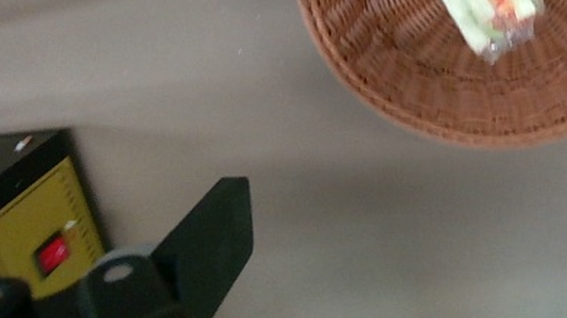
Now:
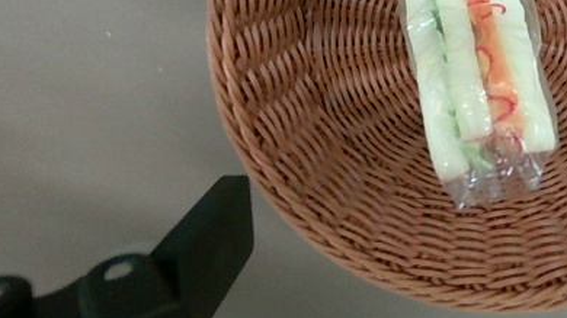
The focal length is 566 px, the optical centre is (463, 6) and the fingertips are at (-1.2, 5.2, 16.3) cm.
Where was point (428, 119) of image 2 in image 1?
[457, 22]
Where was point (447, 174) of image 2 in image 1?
[478, 49]
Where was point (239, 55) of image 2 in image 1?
[330, 31]
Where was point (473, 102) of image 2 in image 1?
[479, 1]
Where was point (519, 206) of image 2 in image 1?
[551, 67]
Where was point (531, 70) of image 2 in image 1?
out of view
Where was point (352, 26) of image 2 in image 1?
out of view
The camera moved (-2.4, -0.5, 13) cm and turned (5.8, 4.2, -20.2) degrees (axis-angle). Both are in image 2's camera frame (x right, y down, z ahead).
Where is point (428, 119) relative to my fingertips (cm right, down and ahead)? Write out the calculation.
In image 1: (457, 22)
Lens distortion: small
Corrected for the turn = (457, 22) rotated by (-5.8, -4.2, 20.2) degrees = (401, 68)
Disparity in y = 68 - 119 = -51 px
Pixels from centre = 68 - 6 = 62 px
Depth = (focal length * move down - pixels from centre * move ahead) / disparity = (566 * (-0.5) - 62 * 13) / (-51) = (-283 - 806) / (-51) = -1089 / (-51) = 21.4 cm
Right of the camera = (x - centre x) * depth / focal length = (428 - 463) * 21.4 / 566 = -1.3 cm
Down from the camera = (y - centre y) * depth / focal length = (119 - 6) * 21.4 / 566 = 4.3 cm
From the fingertips = (right, down, depth) - fingertips = (-1.3, 4.3, 21.4) - (-1.2, 5.2, 16.3) = (-0.1, -0.9, 5.1) cm
Would the fingertips close on that exact spot? no
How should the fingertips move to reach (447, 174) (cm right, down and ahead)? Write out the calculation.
In image 1: (478, 49)
Lens distortion: small
Corrected for the turn = (478, 49) rotated by (-5.8, -4.2, 20.2) degrees = (411, 102)
Disparity in y = 102 - 174 = -72 px
Pixels from centre = 102 - 6 = 96 px
Depth = (focal length * move down - pixels from centre * move ahead) / disparity = (566 * (-0.5) - 96 * 13) / (-72) = (-283 - 1248) / (-72) = -1531 / (-72) = 21.3 cm
Right of the camera = (x - centre x) * depth / focal length = (447 - 463) * 21.3 / 566 = -0.6 cm
Down from the camera = (y - centre y) * depth / focal length = (174 - 6) * 21.3 / 566 = 6.3 cm
From the fingertips = (right, down, depth) - fingertips = (-0.6, 6.3, 21.3) - (-1.2, 5.2, 16.3) = (0.6, 1.1, 5.0) cm
Would the fingertips close on that exact spot? no
